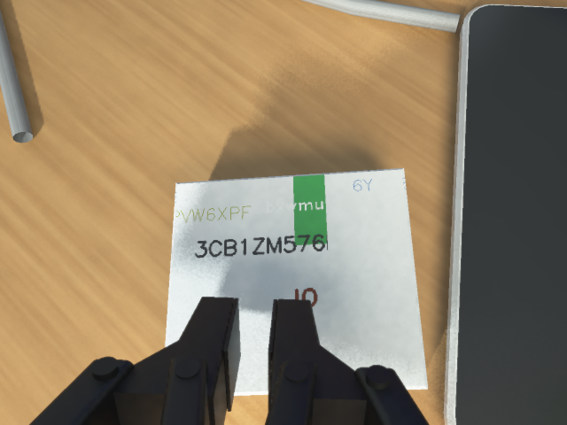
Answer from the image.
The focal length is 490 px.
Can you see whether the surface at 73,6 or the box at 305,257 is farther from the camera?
The surface at 73,6 is more distant.
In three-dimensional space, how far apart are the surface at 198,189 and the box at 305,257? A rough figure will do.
About 4 centimetres.
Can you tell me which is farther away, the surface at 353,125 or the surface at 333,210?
The surface at 353,125 is the more distant one.
